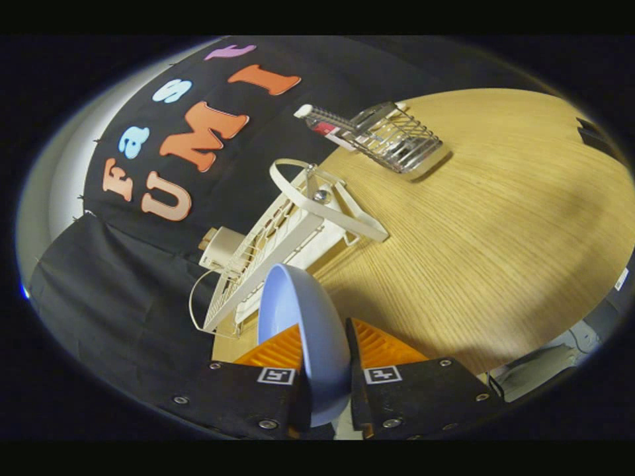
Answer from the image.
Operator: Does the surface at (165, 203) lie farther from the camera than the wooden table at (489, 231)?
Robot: Yes
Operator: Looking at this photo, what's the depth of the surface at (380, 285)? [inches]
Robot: About 7.5 in
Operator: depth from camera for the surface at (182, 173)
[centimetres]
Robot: About 75.0 cm
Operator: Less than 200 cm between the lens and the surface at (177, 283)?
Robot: Yes
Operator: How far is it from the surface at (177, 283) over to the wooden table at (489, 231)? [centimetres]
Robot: About 125.5 cm
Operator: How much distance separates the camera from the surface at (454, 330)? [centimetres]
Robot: About 10.6 cm
